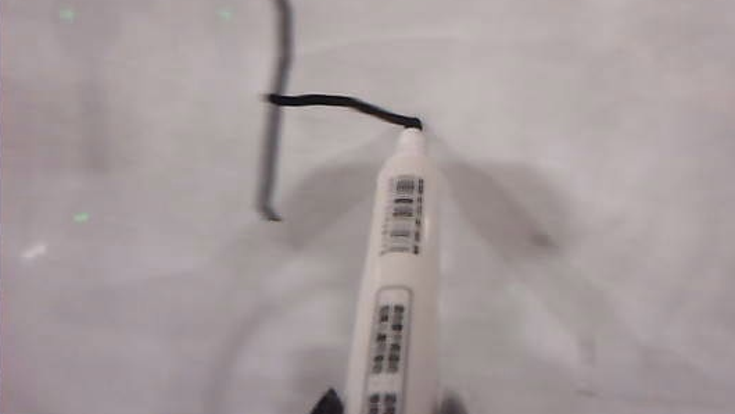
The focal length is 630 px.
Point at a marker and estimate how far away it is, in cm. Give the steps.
Location: (393, 309)
Edges: (356, 312), (435, 314)
Size in pixels = sqrt((435 - 356)^2 + (314 - 312)^2) = 79 px
True size: about 1.4 cm
Depth = focal length * true size / size in pixels = 630 * 1.4 / 79 = 11.2 cm
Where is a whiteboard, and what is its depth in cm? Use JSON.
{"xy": [659, 43], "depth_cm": 15.3}
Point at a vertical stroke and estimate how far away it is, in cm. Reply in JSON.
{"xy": [280, 59], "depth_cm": 16.3}
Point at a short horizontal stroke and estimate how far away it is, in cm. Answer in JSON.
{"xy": [341, 103], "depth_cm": 16.6}
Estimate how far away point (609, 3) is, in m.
0.150
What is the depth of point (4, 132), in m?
0.178
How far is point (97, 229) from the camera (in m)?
0.189
